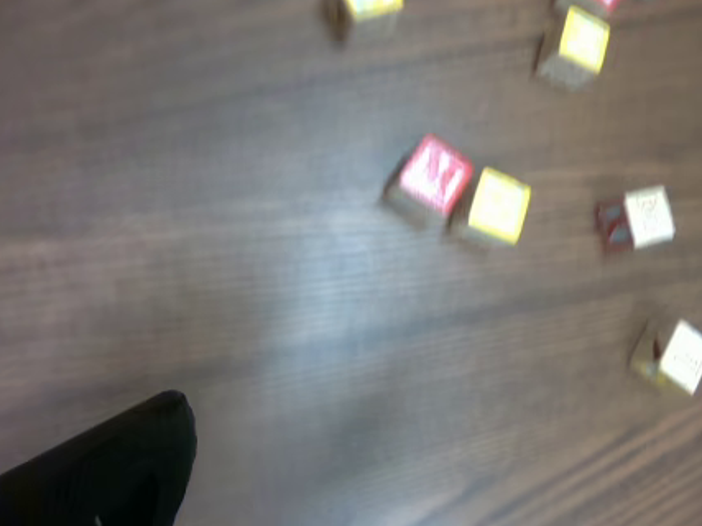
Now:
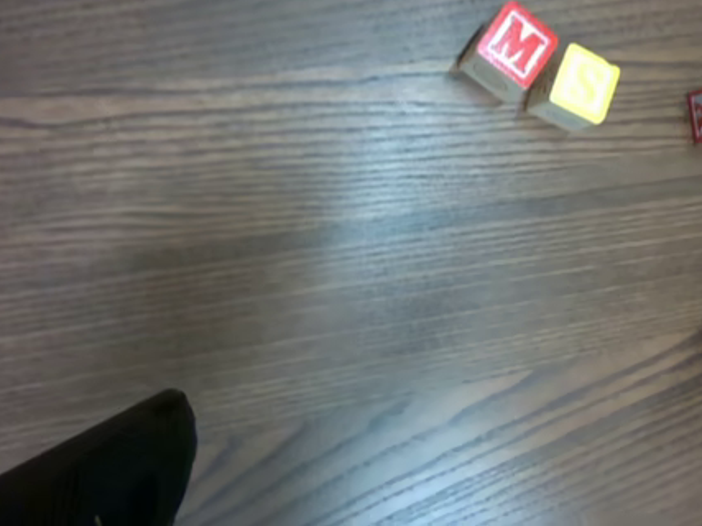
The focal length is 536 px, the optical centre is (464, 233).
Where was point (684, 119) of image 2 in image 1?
[594, 228]
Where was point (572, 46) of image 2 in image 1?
[487, 171]
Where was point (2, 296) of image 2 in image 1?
out of view
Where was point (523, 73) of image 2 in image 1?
[444, 198]
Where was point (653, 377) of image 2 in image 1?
[591, 477]
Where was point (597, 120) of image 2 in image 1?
[513, 238]
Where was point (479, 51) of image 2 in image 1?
[403, 179]
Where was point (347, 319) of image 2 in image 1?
[283, 444]
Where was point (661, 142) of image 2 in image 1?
[576, 251]
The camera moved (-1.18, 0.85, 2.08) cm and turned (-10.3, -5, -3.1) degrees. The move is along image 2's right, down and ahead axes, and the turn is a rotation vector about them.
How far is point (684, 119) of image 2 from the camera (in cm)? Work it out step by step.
In image 1: (594, 228)
Lens distortion: small
Without the rotation = (594, 228) rotated by (10.3, 5, 3.1) degrees = (650, 138)
Shift in x = 650 - 684 = -34 px
Pixels from centre = 650 - 464 = 186 px
Depth = (focal length * move right - pixels from centre * move ahead) / shift = (536 * (-1.18) - 186 * 2.08) / (-34) = (-632.48 - 386.88) / (-34) = -1019.36 / (-34) = 30.0 cm
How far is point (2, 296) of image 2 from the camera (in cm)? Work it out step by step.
In image 1: out of view, so can't triangulate
Estimated depth ~ 21.9 cm
